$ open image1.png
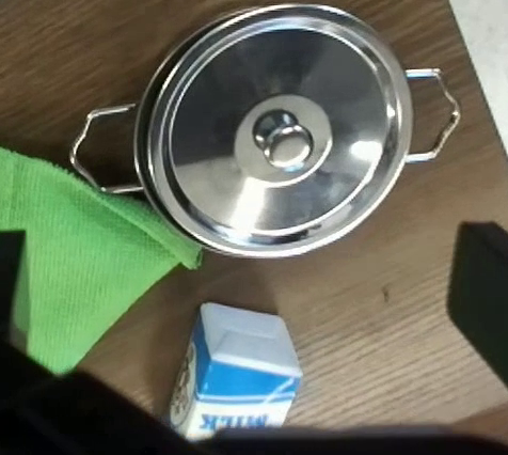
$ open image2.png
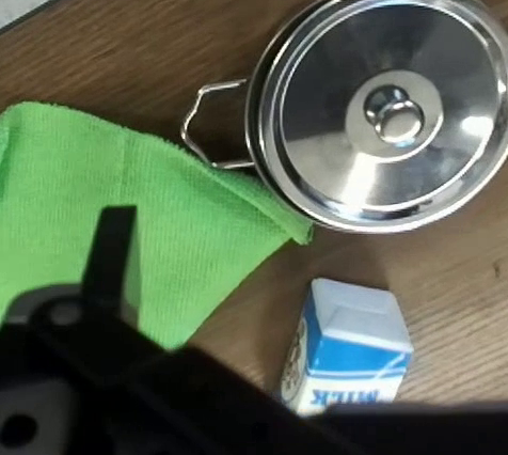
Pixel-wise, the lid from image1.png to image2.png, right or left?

Right.

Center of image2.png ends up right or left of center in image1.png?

Left.

